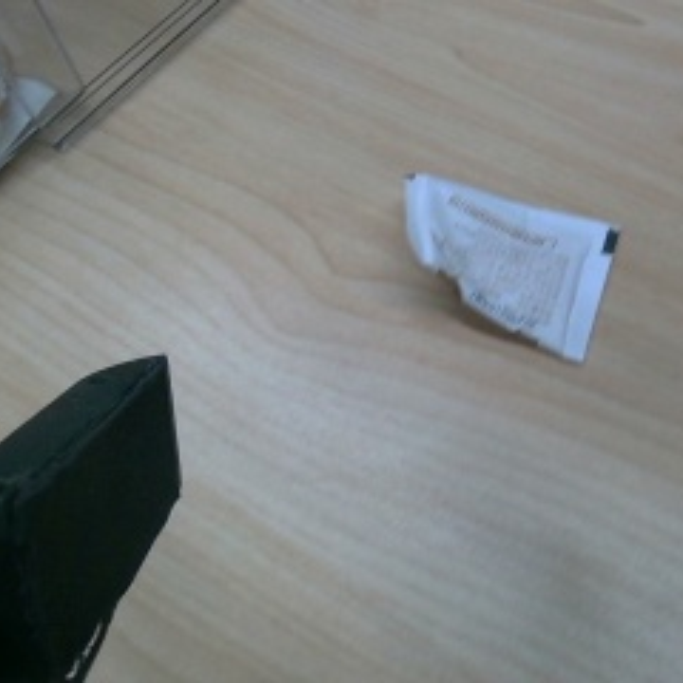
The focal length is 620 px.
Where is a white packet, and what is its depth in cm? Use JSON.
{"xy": [522, 254], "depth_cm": 18.3}
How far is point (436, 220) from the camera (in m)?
0.179
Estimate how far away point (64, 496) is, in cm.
6.5
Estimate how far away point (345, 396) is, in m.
0.170
